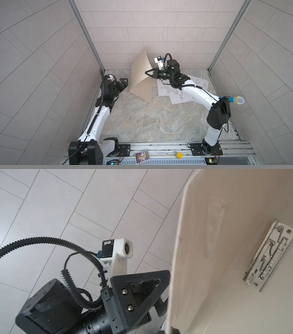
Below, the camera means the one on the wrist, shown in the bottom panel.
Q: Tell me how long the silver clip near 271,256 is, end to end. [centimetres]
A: About 9.7 centimetres, I think.
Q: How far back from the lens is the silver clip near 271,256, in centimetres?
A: It's about 24.8 centimetres away.
